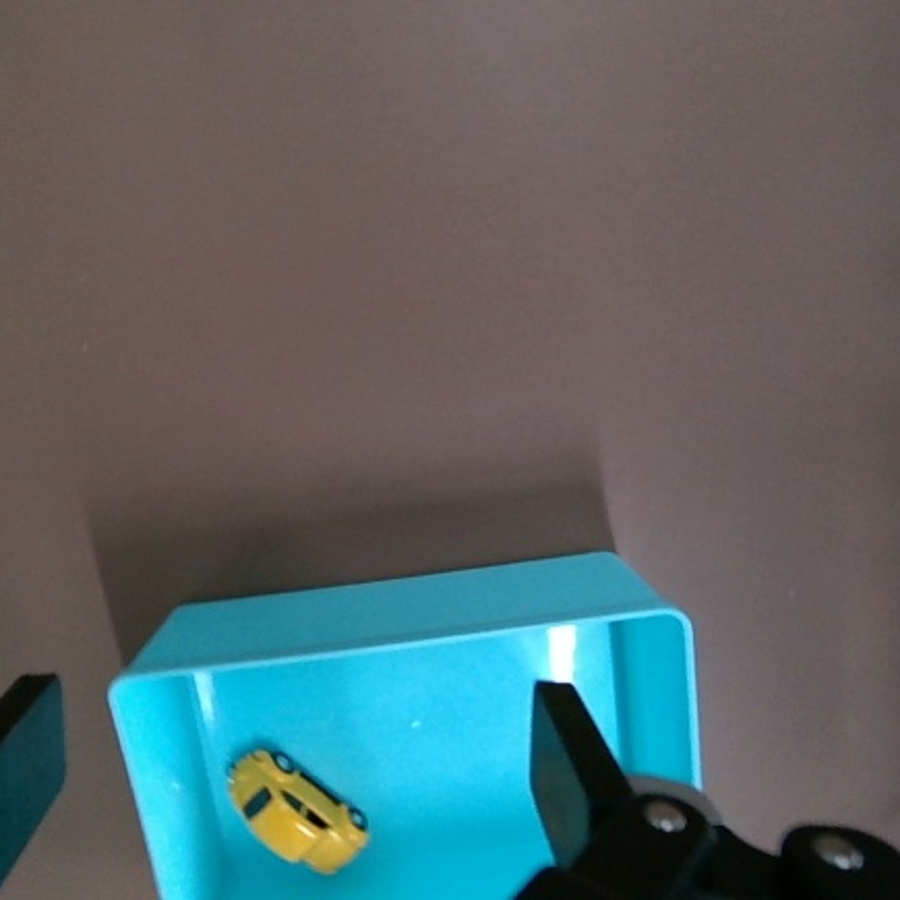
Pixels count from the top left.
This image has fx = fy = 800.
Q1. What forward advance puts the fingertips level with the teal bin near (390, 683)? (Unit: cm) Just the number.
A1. 36.9

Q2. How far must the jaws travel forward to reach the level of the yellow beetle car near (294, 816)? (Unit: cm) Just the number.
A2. 34.4

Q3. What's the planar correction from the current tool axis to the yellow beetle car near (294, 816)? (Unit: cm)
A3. 2.8 left and 25.7 down

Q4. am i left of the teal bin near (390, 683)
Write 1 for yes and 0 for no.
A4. 1

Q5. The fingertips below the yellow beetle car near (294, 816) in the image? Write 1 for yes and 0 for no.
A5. 0

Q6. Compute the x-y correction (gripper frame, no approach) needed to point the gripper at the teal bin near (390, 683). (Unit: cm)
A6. 3.7 right and 17.5 down

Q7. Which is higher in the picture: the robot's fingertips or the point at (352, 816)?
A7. the robot's fingertips

